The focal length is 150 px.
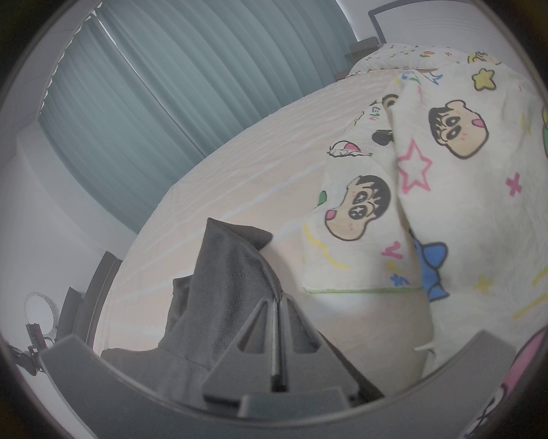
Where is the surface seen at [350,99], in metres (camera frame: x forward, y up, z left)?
(0.312, 0.336, -0.214)

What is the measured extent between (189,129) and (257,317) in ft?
4.842

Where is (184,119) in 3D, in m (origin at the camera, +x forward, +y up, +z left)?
(0.989, 0.846, 0.759)

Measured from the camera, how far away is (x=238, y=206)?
8.57 inches

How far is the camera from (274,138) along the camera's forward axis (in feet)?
1.185

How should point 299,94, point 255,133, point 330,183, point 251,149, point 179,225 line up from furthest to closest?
1. point 299,94
2. point 255,133
3. point 251,149
4. point 179,225
5. point 330,183

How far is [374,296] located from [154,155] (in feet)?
5.784

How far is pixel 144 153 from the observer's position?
109.5 cm

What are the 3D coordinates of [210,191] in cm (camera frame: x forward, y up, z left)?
(34.0, 6.9, 15.5)

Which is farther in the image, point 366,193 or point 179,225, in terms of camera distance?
point 179,225

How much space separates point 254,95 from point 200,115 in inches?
18.59

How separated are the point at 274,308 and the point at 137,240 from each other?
0.848 metres

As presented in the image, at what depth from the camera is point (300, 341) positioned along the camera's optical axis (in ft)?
0.166

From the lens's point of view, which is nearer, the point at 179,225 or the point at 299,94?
the point at 179,225

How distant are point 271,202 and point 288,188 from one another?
27 millimetres

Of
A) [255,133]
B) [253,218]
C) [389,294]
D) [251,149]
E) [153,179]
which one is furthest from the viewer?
[153,179]

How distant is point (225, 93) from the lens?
0.916m

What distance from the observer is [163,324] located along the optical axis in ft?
0.451

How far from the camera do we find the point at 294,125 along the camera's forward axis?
0.356 meters

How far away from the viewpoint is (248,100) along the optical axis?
98.6 centimetres

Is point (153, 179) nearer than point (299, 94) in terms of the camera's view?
No

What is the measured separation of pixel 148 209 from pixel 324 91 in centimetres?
215.6

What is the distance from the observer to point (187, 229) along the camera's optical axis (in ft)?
0.884
